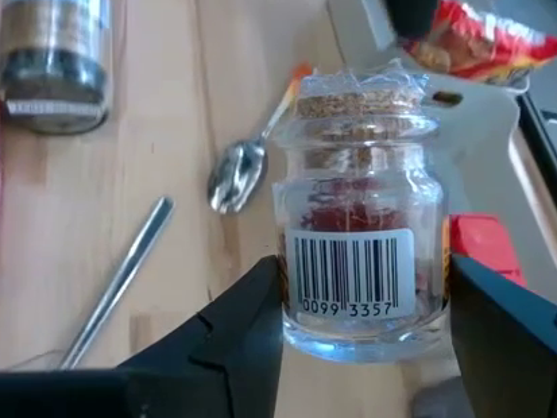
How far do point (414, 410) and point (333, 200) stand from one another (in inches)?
9.45

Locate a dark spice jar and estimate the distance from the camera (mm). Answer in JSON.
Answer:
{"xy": [51, 49], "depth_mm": 243}

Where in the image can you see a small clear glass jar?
(358, 258)

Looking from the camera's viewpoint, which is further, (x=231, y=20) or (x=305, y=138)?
(x=231, y=20)

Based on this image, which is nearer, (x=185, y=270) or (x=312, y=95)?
(x=312, y=95)

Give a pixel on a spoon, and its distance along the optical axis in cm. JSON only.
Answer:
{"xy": [233, 173], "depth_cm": 30.4}

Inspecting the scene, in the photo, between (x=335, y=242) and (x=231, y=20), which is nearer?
(x=335, y=242)

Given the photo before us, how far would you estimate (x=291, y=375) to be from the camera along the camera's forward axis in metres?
0.262

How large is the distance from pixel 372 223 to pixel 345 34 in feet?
1.178

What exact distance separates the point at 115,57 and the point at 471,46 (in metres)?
0.253

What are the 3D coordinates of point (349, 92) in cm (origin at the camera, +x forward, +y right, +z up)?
(8.8, 1.5, 2.4)

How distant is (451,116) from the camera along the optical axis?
35.6 cm

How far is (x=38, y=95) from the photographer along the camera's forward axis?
250 millimetres

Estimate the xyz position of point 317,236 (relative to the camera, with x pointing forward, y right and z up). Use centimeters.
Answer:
(8.7, 0.8, -0.5)

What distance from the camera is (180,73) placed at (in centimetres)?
33.7

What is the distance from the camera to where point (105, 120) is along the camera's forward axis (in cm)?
29.9

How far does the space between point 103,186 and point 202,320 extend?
22.6 centimetres

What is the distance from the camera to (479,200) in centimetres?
36.6

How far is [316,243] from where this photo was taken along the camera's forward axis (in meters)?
0.087

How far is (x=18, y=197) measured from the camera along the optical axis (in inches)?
10.23
